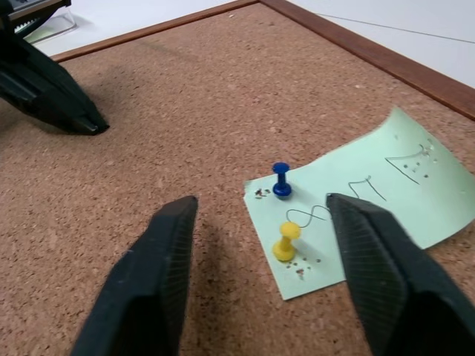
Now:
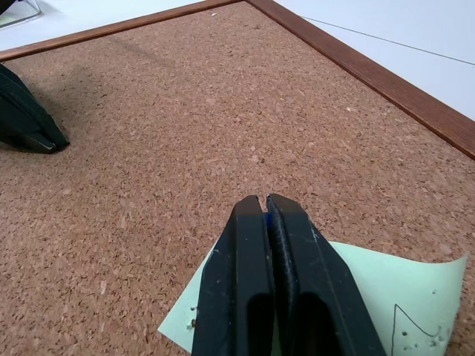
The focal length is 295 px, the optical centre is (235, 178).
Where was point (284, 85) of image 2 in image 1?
[298, 70]
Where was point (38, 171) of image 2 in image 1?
[85, 149]
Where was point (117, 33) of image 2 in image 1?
[144, 36]
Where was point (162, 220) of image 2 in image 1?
[194, 180]
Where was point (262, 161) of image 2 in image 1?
[279, 131]
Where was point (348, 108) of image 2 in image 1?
[357, 85]
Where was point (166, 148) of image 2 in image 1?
[194, 125]
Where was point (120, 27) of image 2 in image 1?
[146, 32]
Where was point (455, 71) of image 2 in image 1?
[460, 50]
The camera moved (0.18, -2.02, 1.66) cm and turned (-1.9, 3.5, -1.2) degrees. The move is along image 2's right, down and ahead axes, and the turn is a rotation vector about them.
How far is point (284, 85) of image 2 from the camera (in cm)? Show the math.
Same point in image 1: (298, 70)
Lens distortion: small
Without the rotation = (298, 70) rotated by (1.9, -3.5, 1.2) degrees = (282, 61)
Shift in y = 61 - 85 = -24 px
Pixels from centre = 61 - 178 = -117 px
Depth = (focal length * move down - pixels from centre * move ahead) / shift = (295 * (-2.02) - (-117) * 1.66) / (-24) = (-595.9 - (-194.22)) / (-24) = -401.68 / (-24) = 16.7 cm
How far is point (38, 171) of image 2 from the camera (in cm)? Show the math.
Same point in image 1: (85, 149)
Lens distortion: small
Without the rotation = (85, 149) rotated by (1.9, -3.5, 1.2) degrees = (62, 134)
Shift in y = 134 - 171 = -37 px
Pixels from centre = 134 - 178 = -44 px
Depth = (focal length * move down - pixels from centre * move ahead) / shift = (295 * (-2.02) - (-44) * 1.66) / (-37) = (-595.9 - (-73.04)) / (-37) = -522.86 / (-37) = 14.1 cm
